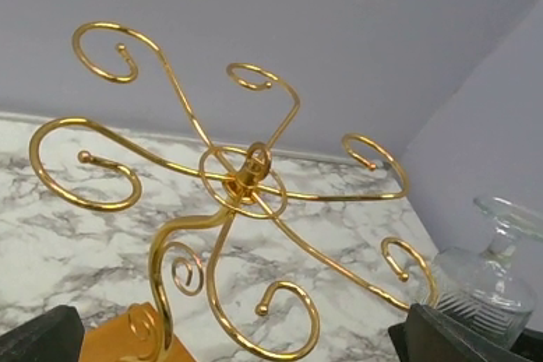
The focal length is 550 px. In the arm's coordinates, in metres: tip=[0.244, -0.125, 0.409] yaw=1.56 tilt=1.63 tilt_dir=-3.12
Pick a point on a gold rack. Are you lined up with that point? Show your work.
Gold rack: at (250, 189)
Spot straight below the gripper: below the picture
Offset right in the picture ≈ 0.034 m
Offset up in the picture ≈ 0.153 m
Picture right, in the arm's axes = (cos(yaw), sin(yaw)) = (cos(1.56), sin(1.56)) = (0.011, 1.000)
Picture up, in the arm's axes = (-sin(yaw), cos(yaw)) = (-1.000, 0.011)
Move = offset right * picture right + offset up * picture up = 0.034 * (0.011, 1.000) + 0.153 * (-1.000, 0.011) = (-0.153, 0.036) m
New position = tip + move = (0.244, -0.125) + (-0.153, 0.036) = (0.091, -0.089) m
Length of the move = sqrt((-0.153)^2 + 0.036^2) = 0.157 m
Lined up (within 0.02 m)? 0.157 >= 0.02, so no
